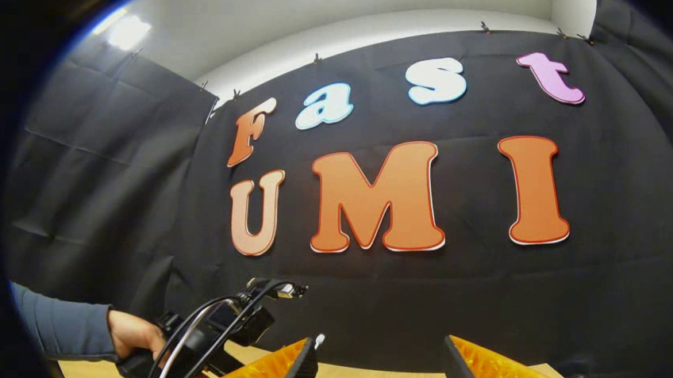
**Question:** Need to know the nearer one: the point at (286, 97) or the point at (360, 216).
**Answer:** Pretty sure it's the point at (360, 216).

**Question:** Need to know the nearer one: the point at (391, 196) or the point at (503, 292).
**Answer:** Pretty sure it's the point at (503, 292).

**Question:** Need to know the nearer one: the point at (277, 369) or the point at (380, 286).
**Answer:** Pretty sure it's the point at (277, 369).

